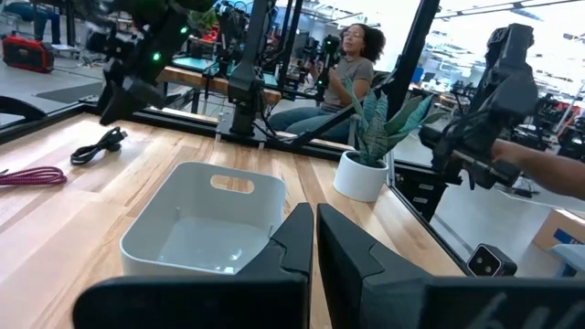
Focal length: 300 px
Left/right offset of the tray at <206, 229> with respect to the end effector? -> 12.8 centimetres to the left
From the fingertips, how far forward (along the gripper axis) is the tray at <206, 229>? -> 24.1 centimetres
